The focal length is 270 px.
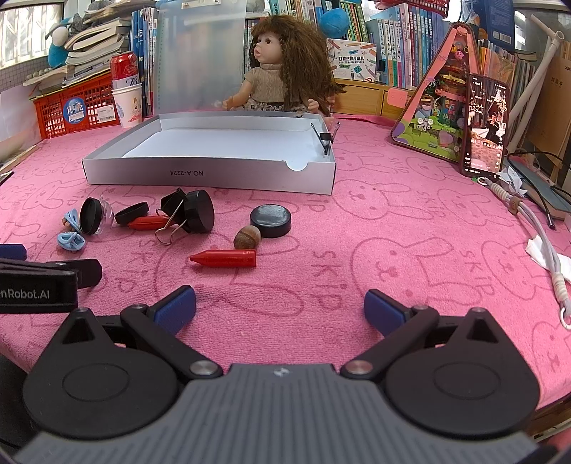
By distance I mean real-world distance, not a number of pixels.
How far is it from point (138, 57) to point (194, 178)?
19.91 inches

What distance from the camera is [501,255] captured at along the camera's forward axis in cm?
19.6

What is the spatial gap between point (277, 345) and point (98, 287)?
13.3 centimetres

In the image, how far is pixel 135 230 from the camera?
0.21 meters

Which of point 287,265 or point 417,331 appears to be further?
point 287,265

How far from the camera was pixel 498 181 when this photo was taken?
32.6 centimetres

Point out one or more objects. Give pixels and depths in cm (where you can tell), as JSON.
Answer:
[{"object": "binder clip", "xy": [324, 138], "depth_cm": 31.4}, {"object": "nut", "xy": [247, 236], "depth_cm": 18.9}, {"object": "shallow grey box", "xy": [211, 175], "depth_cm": 25.9}, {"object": "puck", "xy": [270, 220], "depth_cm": 21.1}, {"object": "white cable", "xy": [547, 246]}, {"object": "pink toy house", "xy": [446, 104], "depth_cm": 35.4}]

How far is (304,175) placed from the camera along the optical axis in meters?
0.25

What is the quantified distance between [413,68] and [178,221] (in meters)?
0.65

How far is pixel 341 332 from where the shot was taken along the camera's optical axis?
0.468 feet

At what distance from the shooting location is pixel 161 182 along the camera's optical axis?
0.27 m

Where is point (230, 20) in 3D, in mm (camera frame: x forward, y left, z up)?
(466, 119, 475)

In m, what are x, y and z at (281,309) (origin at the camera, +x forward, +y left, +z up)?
(0.156, 0.001, -0.050)

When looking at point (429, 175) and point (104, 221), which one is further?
point (429, 175)

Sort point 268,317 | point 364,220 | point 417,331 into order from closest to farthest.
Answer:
1. point 417,331
2. point 268,317
3. point 364,220

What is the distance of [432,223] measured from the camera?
0.23 metres

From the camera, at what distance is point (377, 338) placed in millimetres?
138

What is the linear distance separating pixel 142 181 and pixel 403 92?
449 millimetres
